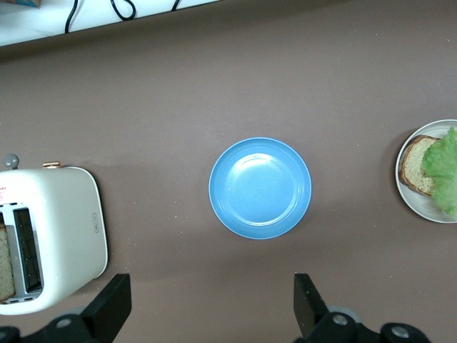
[request] In the camera's frame, with x right, y down, z forward, what is the (x, y, z) position of the green lettuce leaf in cm?
[reply] 38.7, -3.3, 50.6
[request] What would the coordinates of the white toaster be in the camera's reference frame (x right, y down, z forward), in cm?
[reply] -27.8, 4.5, 42.2
[request] how far is the bread slice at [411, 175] from the camera along each axis (x right, y down, z forward)? give three numbers in cm.
[reply] 34.9, 0.2, 52.9
